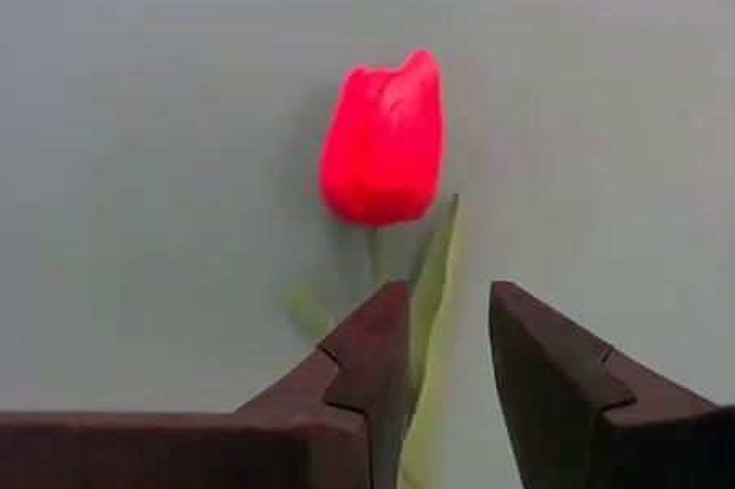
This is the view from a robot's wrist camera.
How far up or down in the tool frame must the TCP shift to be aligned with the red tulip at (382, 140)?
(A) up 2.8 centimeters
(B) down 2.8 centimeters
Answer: A
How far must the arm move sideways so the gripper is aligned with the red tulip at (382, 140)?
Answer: left 1.6 centimeters
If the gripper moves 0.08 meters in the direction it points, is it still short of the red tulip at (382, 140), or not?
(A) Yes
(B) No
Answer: B
